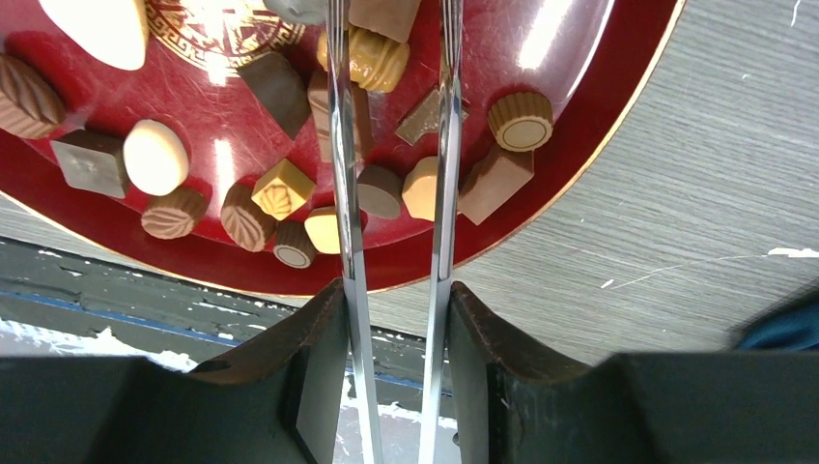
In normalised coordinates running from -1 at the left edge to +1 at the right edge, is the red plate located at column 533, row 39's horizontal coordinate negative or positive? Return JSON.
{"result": "positive"}

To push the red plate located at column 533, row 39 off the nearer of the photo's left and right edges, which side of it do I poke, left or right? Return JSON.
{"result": "left"}

